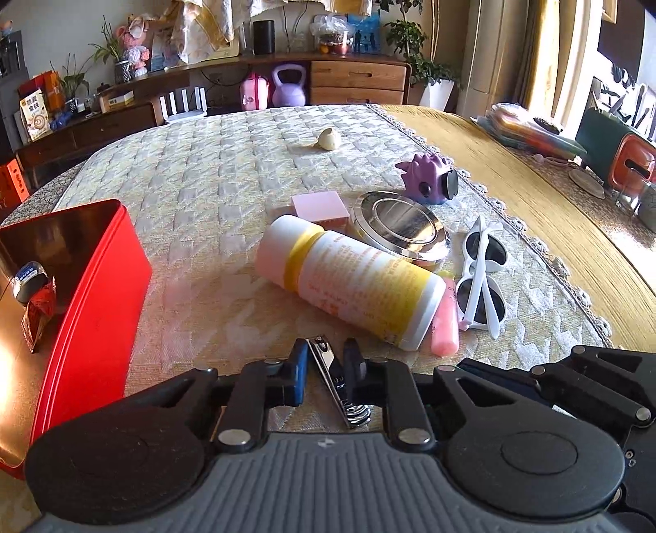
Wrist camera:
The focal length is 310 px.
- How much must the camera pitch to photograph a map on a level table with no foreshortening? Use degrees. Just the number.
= 45
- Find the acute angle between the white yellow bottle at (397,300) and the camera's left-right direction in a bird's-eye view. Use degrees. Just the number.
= 33
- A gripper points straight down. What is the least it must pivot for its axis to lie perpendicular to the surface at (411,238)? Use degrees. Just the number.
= 11
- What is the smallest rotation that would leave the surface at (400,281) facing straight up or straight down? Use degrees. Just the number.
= 11
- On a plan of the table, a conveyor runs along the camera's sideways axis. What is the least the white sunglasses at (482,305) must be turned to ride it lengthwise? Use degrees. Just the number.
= 65
